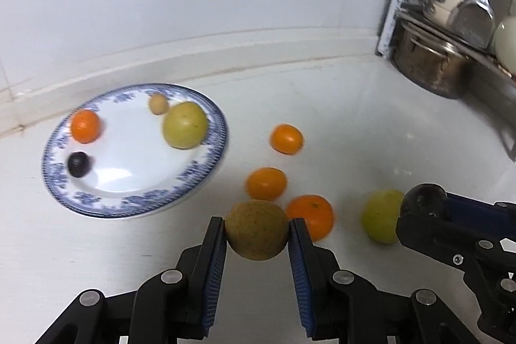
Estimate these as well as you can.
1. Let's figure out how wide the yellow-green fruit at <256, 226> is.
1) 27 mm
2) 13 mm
1
